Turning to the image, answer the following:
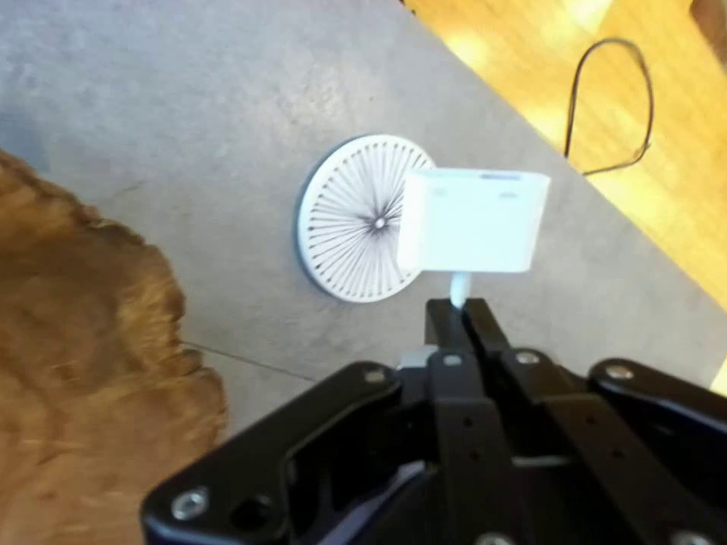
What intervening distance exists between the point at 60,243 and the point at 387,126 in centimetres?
19.5

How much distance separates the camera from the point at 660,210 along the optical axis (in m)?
2.092

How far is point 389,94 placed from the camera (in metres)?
0.329

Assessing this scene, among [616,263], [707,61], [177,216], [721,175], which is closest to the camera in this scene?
[177,216]

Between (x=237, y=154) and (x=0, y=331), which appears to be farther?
(x=237, y=154)

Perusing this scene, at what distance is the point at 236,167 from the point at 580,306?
0.345m

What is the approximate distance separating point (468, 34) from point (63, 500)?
53.05 inches

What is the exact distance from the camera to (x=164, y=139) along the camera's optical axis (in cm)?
26.7

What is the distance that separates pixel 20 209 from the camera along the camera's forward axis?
195 millimetres

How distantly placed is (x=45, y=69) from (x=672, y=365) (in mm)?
655

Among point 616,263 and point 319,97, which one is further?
point 616,263

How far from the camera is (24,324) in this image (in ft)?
0.766

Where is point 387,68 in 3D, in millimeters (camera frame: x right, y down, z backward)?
(14, -118, -322)

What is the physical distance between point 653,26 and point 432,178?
1959 millimetres

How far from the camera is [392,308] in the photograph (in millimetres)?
382

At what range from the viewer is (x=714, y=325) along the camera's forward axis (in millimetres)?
662

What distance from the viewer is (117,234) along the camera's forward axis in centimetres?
22.0

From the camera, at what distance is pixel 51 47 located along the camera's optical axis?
23.1cm

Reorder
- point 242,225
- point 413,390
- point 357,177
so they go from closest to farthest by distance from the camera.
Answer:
point 413,390 → point 242,225 → point 357,177

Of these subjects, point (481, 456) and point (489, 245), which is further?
point (489, 245)

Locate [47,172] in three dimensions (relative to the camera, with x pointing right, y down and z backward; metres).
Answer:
(-0.140, -0.044, -0.244)

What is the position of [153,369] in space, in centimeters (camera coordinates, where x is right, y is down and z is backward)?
(-9.7, 4.5, -25.6)

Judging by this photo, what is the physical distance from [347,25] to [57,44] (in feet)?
0.472
